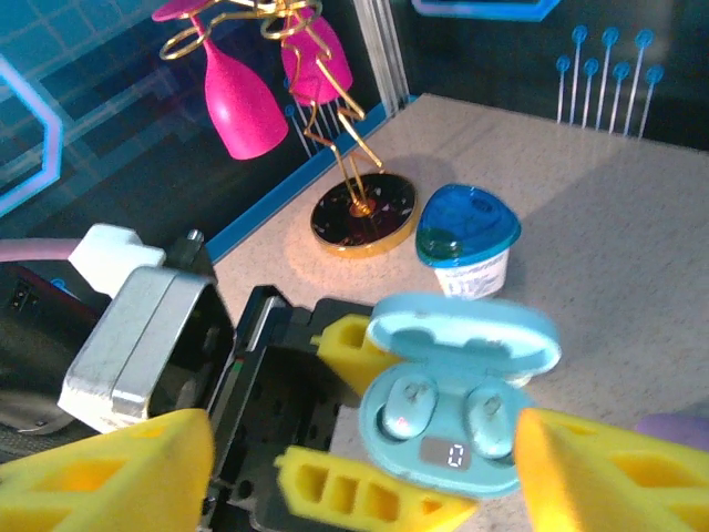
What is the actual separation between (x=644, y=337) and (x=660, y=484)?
39.0cm

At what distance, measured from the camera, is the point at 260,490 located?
0.139 metres

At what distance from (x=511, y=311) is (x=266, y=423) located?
0.101m

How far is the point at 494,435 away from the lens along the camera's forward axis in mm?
131

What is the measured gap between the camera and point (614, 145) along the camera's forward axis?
0.563 metres

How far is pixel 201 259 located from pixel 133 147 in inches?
20.96

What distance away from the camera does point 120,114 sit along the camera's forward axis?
1.825 feet

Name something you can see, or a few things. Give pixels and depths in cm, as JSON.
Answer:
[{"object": "light-blue charging case", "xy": [461, 412], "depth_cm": 14.1}]

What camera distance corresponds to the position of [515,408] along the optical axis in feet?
0.449

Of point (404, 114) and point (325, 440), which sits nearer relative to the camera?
point (325, 440)

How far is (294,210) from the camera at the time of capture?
682 mm

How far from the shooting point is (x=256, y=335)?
0.179 meters

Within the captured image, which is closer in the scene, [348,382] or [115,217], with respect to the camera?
[348,382]

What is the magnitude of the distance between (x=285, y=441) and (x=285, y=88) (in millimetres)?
637

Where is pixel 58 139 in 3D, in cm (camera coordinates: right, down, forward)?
(-36.3, -16.0, 52.3)

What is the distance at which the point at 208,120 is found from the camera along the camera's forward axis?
2.083 feet

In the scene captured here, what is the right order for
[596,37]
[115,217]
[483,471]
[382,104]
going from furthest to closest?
1. [382,104]
2. [115,217]
3. [596,37]
4. [483,471]

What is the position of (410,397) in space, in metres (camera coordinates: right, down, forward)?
(0.018, 0.042, 0.143)
